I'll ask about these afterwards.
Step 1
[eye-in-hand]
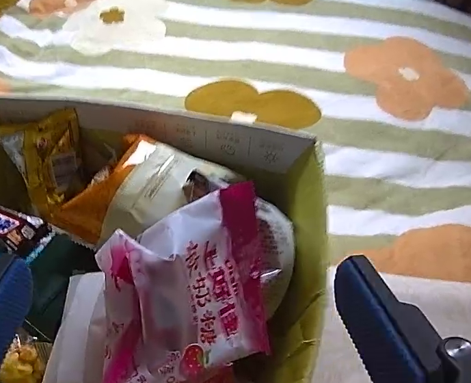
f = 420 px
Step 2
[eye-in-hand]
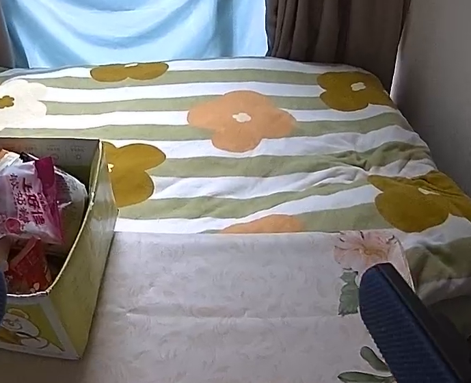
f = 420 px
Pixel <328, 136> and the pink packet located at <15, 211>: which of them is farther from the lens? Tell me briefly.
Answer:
Pixel <328, 136> lies farther out.
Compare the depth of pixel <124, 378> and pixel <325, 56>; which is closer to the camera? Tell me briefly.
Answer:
Pixel <124, 378> is closer to the camera.
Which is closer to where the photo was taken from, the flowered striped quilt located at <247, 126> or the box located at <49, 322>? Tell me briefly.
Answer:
Closer: the box
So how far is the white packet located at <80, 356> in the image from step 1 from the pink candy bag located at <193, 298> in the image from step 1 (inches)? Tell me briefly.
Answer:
Roughly 2.9 inches.
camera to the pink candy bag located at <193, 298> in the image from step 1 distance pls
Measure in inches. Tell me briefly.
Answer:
Roughly 7.7 inches.
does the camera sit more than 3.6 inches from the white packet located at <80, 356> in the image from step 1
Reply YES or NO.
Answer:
YES
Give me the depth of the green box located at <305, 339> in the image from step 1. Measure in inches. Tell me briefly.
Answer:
I'd estimate 8.9 inches.
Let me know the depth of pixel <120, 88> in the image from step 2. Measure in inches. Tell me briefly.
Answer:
Looks like 48.6 inches.
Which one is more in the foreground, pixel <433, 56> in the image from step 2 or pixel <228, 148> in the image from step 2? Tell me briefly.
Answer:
Closer: pixel <228, 148> in the image from step 2
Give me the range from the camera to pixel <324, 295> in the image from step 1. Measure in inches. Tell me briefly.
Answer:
Depth: 9.0 inches.
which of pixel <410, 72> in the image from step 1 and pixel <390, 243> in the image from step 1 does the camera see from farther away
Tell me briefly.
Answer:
Pixel <410, 72> in the image from step 1 is further away.
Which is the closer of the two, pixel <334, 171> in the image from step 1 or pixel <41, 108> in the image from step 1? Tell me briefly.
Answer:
That's pixel <41, 108> in the image from step 1.
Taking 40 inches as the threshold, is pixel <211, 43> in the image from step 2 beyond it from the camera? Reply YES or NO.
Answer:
YES
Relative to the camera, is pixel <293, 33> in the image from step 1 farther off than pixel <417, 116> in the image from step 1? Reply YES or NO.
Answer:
YES
